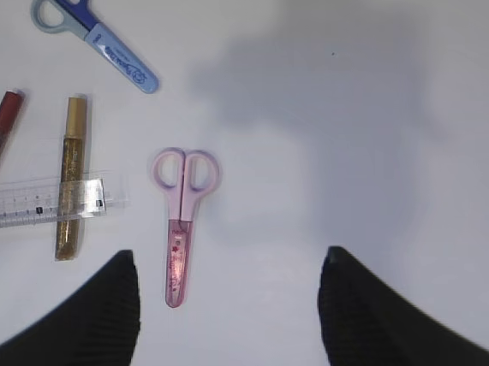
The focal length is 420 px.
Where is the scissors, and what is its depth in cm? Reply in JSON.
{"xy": [79, 21], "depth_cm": 33.3}
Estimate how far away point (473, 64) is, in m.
0.296
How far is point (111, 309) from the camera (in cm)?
9.4
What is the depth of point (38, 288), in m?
0.353
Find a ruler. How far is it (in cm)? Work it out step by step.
Location: (29, 203)
Edge pixels: (35, 180), (40, 223)
Apparent size = sqrt((40 - 35)^2 + (223 - 180)^2) = 43 px
Physical size: about 3.7 cm
Distance = focal length * physical size / apparent size = 420 * 3.7 / 43 = 36.1 cm
